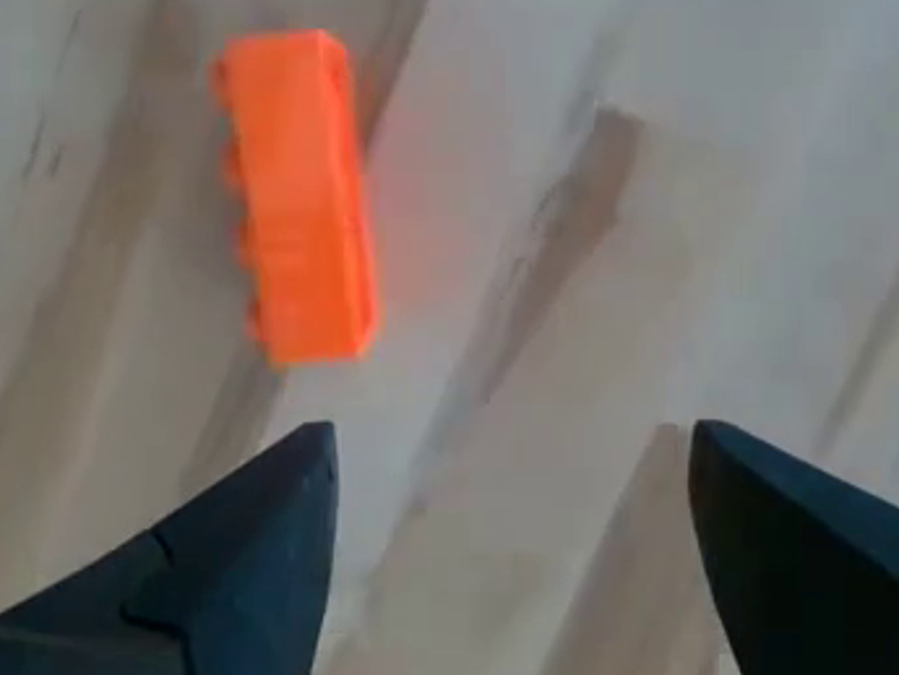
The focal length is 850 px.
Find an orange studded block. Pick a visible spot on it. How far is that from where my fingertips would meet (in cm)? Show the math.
Where the fingertips would meet: pixel (523, 456), depth ≈ 10.9 cm
Orange studded block: pixel (280, 71), depth ≈ 16.0 cm
Forward = object depth - fingertip depth = 16.0 - 10.9 = 5.1 cm
Right of the fingertips ≈ -4.1 cm
Down from the fingertips ≈ -6.4 cm
Total distance = √(forward² + right² + down²) = √(5.1² + (-4.1)² + (-6.4)²) = 9.2 cm
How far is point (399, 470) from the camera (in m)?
0.21
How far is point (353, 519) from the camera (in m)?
0.21
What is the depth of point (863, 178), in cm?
19.5
